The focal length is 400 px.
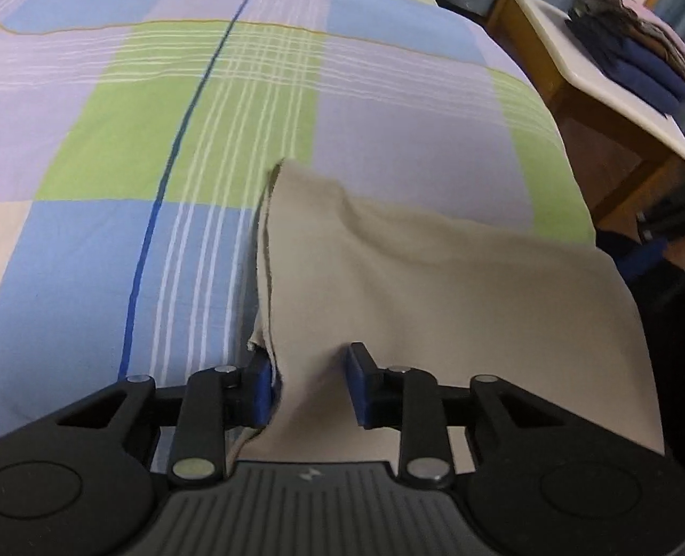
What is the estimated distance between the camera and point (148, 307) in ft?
0.495

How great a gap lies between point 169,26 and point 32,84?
4.29 inches

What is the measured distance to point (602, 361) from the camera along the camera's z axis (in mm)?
183

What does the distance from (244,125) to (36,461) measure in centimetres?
19.2

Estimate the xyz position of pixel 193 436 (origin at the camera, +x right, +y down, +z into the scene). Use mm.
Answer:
(-28, 31, 69)

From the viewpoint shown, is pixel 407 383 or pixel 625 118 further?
pixel 625 118

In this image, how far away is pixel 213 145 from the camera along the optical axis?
7.52 inches

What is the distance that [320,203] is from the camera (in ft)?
0.589

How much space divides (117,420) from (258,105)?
7.53 inches

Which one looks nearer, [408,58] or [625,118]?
[408,58]

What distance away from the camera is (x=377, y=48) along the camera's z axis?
266 millimetres

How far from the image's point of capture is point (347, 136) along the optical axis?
8.55 inches

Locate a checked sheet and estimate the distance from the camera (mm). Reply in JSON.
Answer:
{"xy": [110, 136], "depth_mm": 181}

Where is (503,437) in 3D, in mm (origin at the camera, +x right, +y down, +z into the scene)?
(31, 31, 69)

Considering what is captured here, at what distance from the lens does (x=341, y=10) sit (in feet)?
0.934

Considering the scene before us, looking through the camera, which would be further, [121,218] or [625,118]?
[625,118]

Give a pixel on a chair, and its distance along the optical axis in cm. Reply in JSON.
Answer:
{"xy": [596, 88], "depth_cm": 52.8}

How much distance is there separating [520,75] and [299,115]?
0.228 meters

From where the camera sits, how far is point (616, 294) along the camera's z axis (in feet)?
0.672
